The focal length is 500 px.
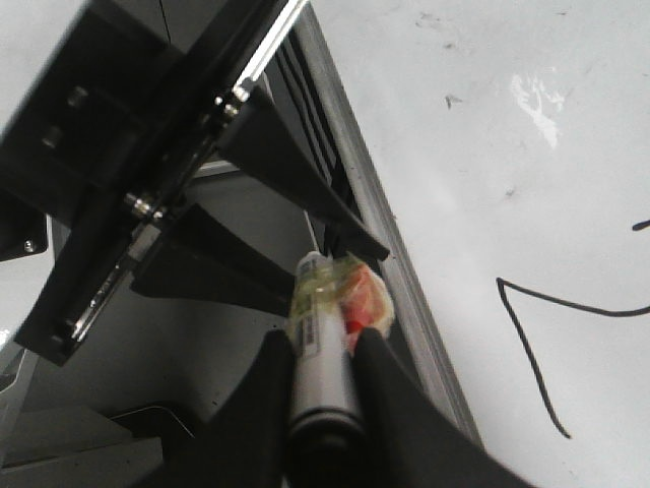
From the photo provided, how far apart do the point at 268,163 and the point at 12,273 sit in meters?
0.323

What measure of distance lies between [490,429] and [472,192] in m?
0.121

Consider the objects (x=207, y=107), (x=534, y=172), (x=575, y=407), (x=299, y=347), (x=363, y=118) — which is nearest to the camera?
(x=299, y=347)

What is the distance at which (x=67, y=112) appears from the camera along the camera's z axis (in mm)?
138

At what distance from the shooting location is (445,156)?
0.287 m

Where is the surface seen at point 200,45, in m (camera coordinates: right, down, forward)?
(-0.037, -0.054, 0.144)

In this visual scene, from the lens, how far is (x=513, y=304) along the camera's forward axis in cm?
24.8

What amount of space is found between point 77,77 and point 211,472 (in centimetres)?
11.6

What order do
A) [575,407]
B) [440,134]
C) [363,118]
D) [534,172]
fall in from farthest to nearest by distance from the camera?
[363,118]
[440,134]
[534,172]
[575,407]

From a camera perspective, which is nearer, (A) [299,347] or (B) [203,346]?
(A) [299,347]

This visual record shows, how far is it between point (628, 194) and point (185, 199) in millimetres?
189

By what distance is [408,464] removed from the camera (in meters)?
0.066

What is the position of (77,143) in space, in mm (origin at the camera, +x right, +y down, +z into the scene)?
(-71, -25, 142)

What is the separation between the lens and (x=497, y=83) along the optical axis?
0.894 ft

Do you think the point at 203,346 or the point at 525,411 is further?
the point at 203,346

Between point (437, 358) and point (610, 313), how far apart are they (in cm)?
8.7

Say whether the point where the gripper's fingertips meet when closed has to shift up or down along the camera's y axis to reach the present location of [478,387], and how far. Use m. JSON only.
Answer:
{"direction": "down", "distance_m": 0.046}

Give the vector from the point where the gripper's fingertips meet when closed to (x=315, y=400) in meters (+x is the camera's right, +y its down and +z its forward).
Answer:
(-0.003, -0.003, -0.032)

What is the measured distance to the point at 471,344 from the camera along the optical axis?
0.259m

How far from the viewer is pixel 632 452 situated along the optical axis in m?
0.206

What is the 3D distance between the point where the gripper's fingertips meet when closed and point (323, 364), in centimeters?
2.2

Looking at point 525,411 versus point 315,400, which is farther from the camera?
point 525,411

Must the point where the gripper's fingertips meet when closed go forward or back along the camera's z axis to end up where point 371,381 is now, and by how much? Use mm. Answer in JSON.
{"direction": "back", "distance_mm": 28}

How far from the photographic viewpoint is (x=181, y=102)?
5.50 inches

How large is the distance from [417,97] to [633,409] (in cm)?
19.9

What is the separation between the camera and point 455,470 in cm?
6.4

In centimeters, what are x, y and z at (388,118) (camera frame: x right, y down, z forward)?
(3.8, -7.4, 32.0)
